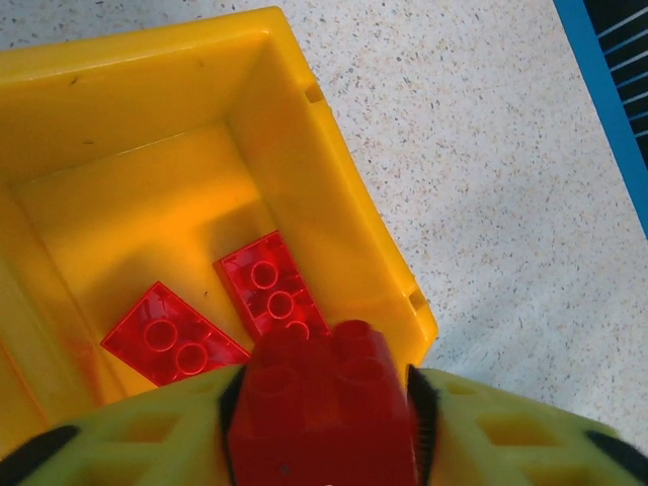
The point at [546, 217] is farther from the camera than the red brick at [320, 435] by 0.252 m.
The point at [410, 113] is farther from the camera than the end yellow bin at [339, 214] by 0.107 m.
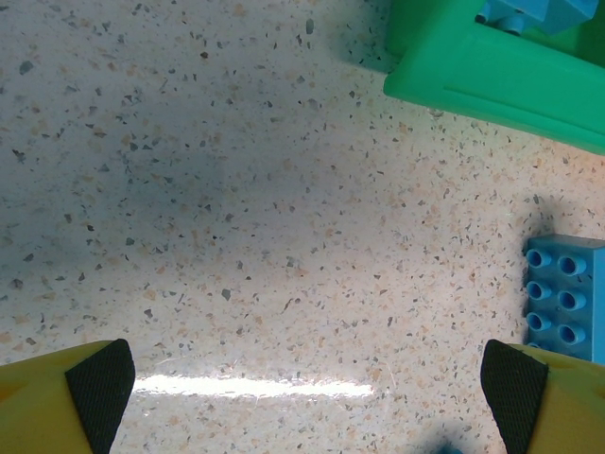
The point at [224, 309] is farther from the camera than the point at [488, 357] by 0.048 m.
